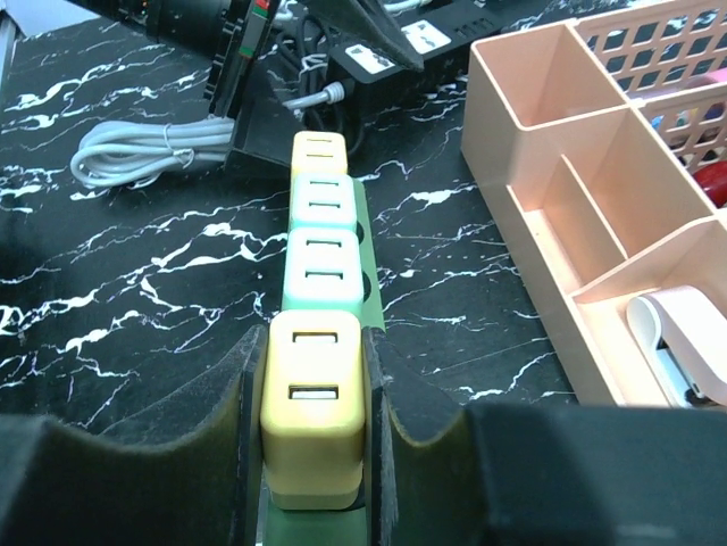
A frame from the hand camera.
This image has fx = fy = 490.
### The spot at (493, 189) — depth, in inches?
Roughly 13.1 inches from the viewpoint.

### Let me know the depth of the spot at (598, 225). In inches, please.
Roughly 10.7 inches.

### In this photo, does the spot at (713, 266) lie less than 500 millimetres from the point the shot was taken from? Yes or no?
yes

